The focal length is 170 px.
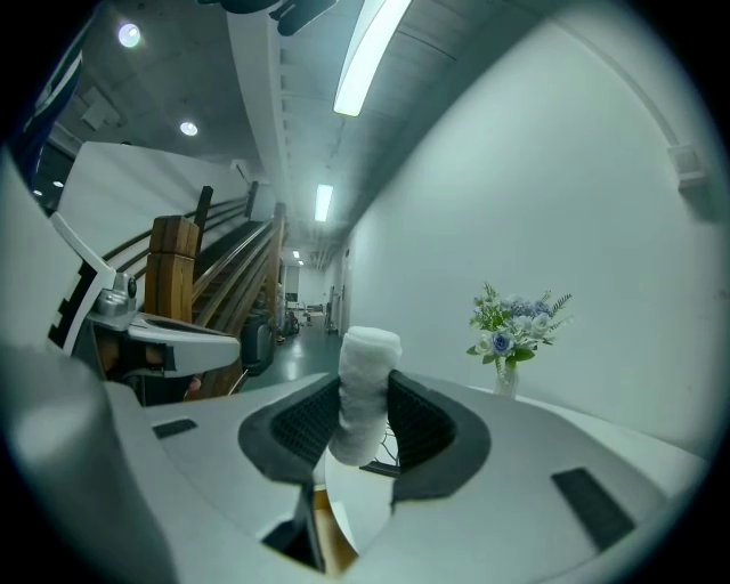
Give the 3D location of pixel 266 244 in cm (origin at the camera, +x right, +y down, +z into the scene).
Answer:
(-131.2, -60.0, 206.5)

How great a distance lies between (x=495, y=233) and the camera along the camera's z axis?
1.759 ft

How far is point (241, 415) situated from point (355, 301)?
244.1 centimetres

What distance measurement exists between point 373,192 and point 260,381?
256.7 centimetres

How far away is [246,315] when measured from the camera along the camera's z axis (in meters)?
1.606

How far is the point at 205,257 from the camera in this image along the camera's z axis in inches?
81.22

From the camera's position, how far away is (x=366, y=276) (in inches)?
81.30

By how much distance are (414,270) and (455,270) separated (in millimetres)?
356

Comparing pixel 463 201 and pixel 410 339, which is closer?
pixel 463 201

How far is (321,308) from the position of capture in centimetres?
422.7

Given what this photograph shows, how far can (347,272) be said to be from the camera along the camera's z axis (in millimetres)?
3270

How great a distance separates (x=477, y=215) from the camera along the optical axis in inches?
24.13

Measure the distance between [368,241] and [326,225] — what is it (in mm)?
1605

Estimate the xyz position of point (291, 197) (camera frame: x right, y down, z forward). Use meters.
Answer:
(-1.136, -1.415, 2.348)

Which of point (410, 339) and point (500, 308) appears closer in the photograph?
point (500, 308)

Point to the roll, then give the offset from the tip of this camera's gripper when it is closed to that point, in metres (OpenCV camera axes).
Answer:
[368,383], offset (0.009, 0.003, -0.010)

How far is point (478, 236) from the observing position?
0.613 m

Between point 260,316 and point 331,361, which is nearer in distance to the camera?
point 260,316
